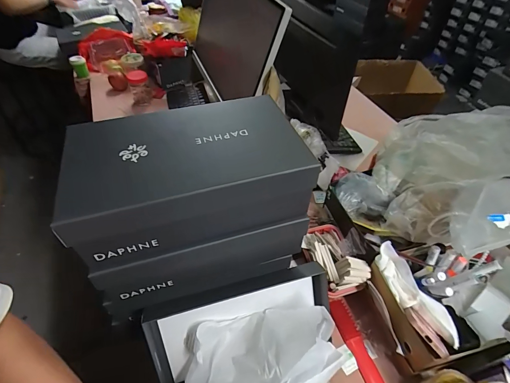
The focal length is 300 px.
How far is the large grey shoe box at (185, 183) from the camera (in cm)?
41.5
